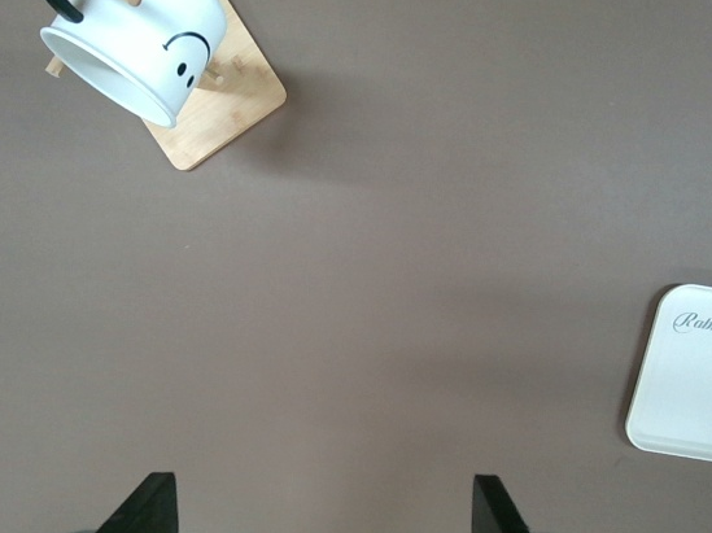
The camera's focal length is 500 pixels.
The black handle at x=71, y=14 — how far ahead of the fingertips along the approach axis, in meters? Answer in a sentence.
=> Moving straight along its axis, the tool tip reaches the level of the black handle at x=71, y=14 after 0.155 meters.
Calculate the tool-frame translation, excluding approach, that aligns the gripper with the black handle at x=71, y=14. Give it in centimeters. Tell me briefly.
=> It's 16.1 centimeters to the left and 22.7 centimeters up.
